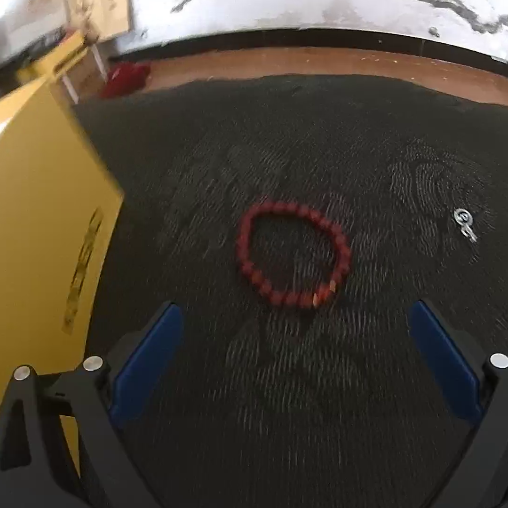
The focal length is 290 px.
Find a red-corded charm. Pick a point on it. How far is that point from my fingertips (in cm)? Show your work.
Where the fingertips would meet: pixel (292, 296), depth ≈ 13.1 cm
Red-corded charm: pixel (290, 298), depth ≈ 14.3 cm
Ahead = object depth - fingertip depth = 14.3 - 13.1 = 1.2 cm
Right of the fingertips ≈ -0.1 cm
Down from the fingertips ≈ 0.5 cm
Total distance = √(ahead² + right² + down²) = √(1.2² + (-0.1)² + 0.5²) = 1.3 cm
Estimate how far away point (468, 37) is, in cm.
105.7
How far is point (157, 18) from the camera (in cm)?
104.0
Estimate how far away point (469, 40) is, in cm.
107.1
